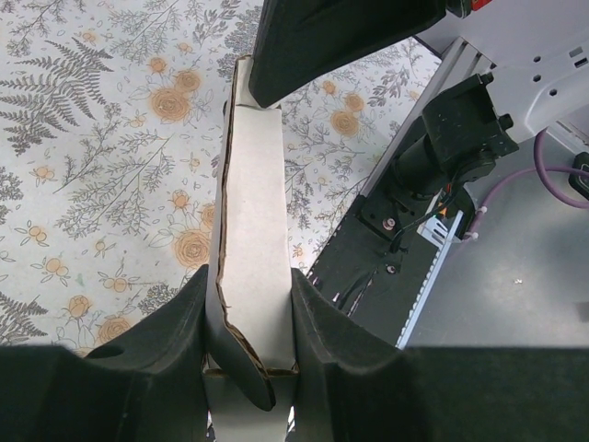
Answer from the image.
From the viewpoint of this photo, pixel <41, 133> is 0.374 meters away.
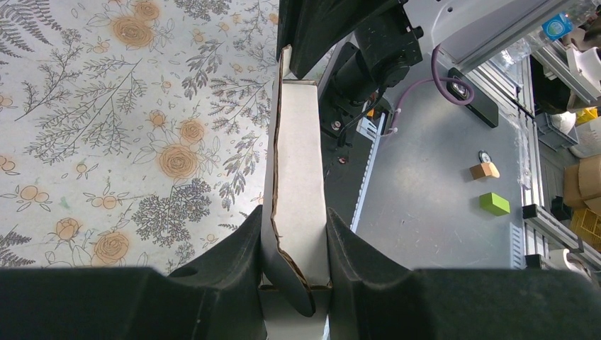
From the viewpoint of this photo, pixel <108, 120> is 0.316 meters away.
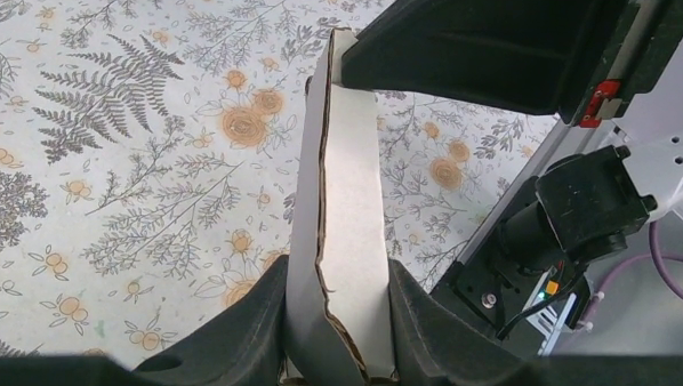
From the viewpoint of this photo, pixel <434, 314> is 0.098 meters away.
